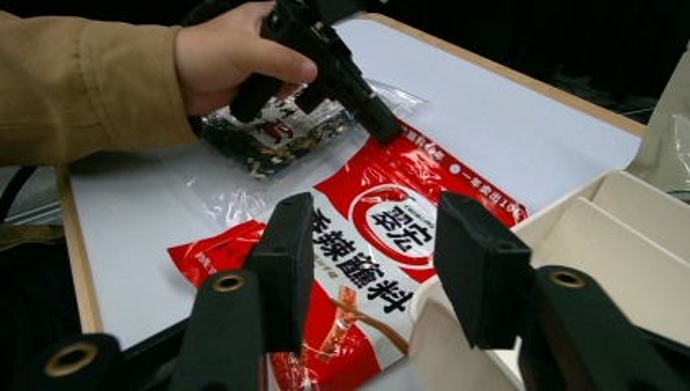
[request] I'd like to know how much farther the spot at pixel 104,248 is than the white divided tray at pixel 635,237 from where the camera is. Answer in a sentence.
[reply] The depth of the spot at pixel 104,248 exceeds that of the white divided tray at pixel 635,237 by 0.074 m.
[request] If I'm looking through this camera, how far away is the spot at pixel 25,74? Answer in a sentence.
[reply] Along the camera's viewing axis, the spot at pixel 25,74 is 0.254 m out.
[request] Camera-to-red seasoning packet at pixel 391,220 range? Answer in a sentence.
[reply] The z-distance from the camera to the red seasoning packet at pixel 391,220 is 0.281 m.
